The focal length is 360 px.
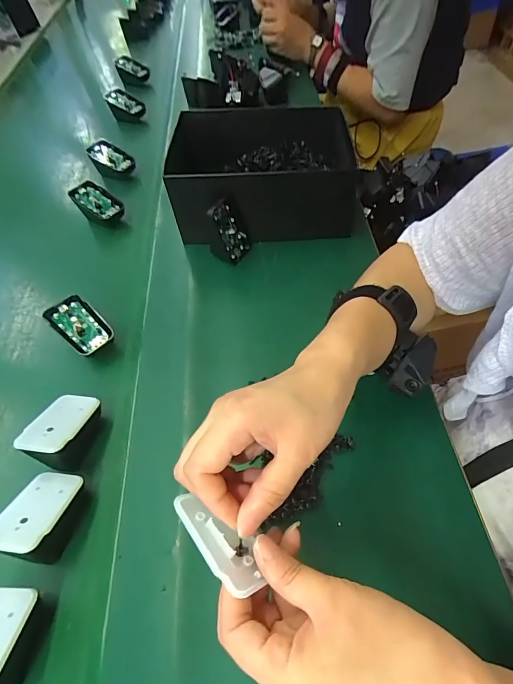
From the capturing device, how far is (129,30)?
44.63 inches

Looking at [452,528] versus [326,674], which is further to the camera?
[452,528]

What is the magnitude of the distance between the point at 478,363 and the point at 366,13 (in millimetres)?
778

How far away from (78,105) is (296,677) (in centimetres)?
141.5

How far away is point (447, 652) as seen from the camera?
0.13 meters

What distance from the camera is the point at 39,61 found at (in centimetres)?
109.1

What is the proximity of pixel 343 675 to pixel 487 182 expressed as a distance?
0.31m

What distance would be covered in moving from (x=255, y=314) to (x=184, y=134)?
29.7 centimetres

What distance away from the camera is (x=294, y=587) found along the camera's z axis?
0.551 ft

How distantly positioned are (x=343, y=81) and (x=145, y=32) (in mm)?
612

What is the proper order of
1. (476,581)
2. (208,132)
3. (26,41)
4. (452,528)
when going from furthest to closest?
1. (26,41)
2. (208,132)
3. (452,528)
4. (476,581)

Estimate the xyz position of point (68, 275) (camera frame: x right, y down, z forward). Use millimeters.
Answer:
(-692, -219, 1568)

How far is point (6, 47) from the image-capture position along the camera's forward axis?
1.09 metres

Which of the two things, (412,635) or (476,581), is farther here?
(476,581)

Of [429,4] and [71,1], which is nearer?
[429,4]

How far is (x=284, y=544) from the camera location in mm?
202

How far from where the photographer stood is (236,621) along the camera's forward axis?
0.536 feet

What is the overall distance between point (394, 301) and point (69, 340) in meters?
0.33

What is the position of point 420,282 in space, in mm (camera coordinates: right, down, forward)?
(143, -46, 309)

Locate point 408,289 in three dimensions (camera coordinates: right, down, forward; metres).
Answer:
(0.132, -0.041, 0.308)

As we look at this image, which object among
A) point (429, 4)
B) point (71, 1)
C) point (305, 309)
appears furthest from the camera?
point (71, 1)

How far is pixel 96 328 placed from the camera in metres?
0.43

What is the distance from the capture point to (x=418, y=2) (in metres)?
0.71
